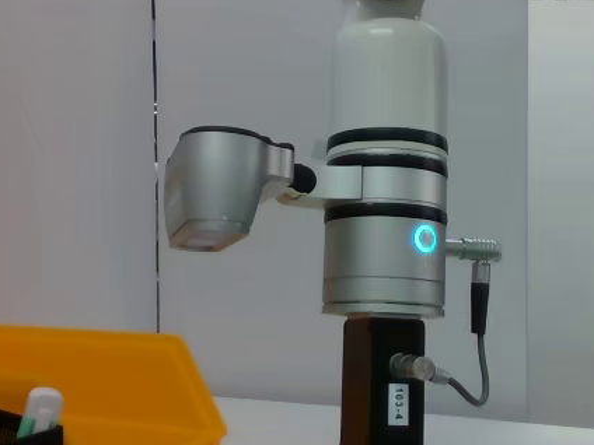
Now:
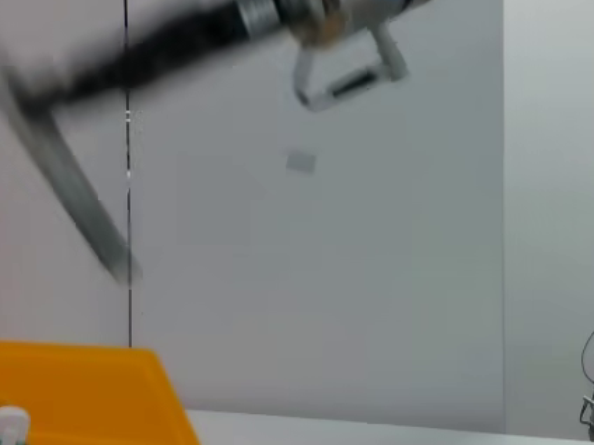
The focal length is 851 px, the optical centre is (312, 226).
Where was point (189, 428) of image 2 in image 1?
[216, 413]
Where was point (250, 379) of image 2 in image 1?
[275, 367]
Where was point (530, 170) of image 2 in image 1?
[557, 160]
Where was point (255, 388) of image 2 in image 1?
[280, 375]
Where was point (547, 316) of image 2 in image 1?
[573, 308]
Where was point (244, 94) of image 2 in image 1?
[269, 85]
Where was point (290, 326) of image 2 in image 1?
[315, 315]
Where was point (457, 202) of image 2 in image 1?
[481, 192]
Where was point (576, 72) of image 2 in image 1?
out of view
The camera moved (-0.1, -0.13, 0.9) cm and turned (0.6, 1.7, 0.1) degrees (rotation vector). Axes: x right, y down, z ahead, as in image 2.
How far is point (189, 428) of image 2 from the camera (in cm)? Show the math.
Same point in image 1: (216, 413)
Lens distortion: small
With the camera's turn undone = (216, 413) rotated by (-0.6, -1.7, -0.1) degrees = (190, 423)
Parallax in y = 423 - 428 = -5 px, too small to triangulate
Depth ≈ 55.0 cm
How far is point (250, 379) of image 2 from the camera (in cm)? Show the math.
Same point in image 1: (275, 367)
Lens distortion: small
With the camera's turn undone = (275, 367) rotated by (-0.6, -1.7, -0.1) degrees = (250, 377)
Parallax in y = 377 - 379 = -2 px, too small to triangulate
Depth ≈ 89.0 cm
